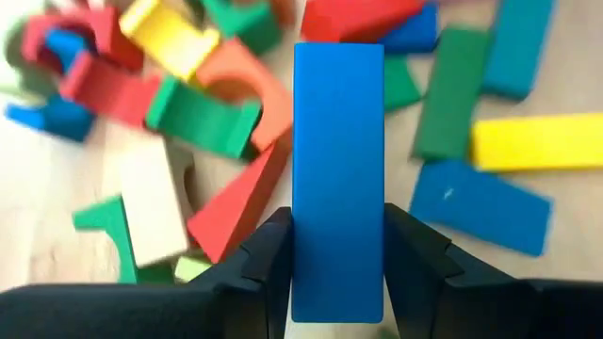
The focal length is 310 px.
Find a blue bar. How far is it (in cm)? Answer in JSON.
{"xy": [337, 69], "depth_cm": 9.8}
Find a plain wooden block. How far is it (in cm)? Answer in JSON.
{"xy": [155, 164], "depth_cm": 15.6}
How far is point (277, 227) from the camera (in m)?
0.09
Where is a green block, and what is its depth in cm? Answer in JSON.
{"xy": [457, 72], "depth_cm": 15.7}
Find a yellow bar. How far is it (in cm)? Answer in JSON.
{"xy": [556, 141], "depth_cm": 14.3}
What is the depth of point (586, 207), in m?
0.15
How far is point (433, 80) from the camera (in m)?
0.16
